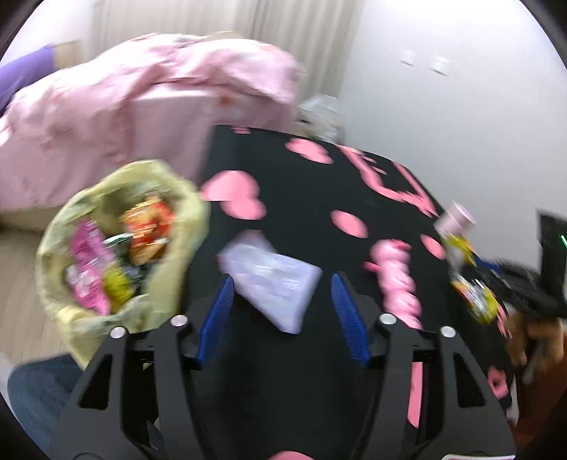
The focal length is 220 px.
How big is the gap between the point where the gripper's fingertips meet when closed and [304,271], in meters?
0.06

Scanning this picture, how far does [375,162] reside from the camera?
474 millimetres

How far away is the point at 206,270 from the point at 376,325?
0.14 m

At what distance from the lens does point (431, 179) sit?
84.9 cm

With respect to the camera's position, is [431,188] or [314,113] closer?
[431,188]

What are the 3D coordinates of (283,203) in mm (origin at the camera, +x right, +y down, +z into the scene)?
(3, -26, 258)

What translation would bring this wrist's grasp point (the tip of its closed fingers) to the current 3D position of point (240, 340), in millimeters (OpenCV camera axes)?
(-28, 46, 5)

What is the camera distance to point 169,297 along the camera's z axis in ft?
0.51

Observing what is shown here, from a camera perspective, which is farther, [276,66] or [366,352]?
[276,66]

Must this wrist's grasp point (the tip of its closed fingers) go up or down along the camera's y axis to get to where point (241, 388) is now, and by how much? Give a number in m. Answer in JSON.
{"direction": "down", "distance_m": 0.071}

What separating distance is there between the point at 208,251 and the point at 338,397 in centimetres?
16.1

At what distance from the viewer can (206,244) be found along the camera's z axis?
0.19 meters

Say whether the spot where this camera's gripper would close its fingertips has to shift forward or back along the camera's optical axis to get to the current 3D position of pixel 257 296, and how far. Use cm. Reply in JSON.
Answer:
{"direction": "forward", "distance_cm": 3.0}

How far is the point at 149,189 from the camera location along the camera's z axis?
0.840 ft

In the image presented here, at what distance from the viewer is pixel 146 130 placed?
1.328 ft

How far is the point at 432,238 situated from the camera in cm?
31.3

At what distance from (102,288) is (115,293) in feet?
0.06

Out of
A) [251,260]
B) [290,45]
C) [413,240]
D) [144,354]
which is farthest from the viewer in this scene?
[290,45]

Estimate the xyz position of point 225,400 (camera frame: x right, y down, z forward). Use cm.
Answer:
(-3.5, 11.1, 10.2)

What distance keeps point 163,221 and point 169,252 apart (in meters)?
0.06

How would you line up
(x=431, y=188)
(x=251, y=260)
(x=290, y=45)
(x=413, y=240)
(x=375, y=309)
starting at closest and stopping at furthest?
(x=375, y=309) < (x=251, y=260) < (x=413, y=240) < (x=431, y=188) < (x=290, y=45)

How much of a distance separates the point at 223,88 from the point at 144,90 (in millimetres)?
200

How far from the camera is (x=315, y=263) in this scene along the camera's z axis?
20.6cm

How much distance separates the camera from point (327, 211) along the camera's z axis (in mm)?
273

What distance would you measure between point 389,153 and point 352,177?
1029 mm

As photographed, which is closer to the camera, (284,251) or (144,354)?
(144,354)

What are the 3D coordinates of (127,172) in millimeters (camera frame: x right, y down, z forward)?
(-212, -73, 240)
